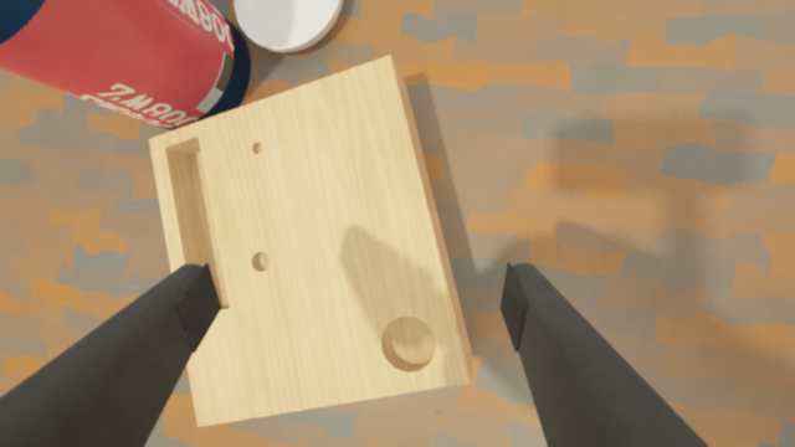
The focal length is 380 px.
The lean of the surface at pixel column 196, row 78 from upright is 0°.
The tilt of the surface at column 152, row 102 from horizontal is 90°.
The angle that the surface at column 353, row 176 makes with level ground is 0°.
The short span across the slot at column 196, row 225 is 1.8 centimeters.
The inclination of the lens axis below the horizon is 77°.
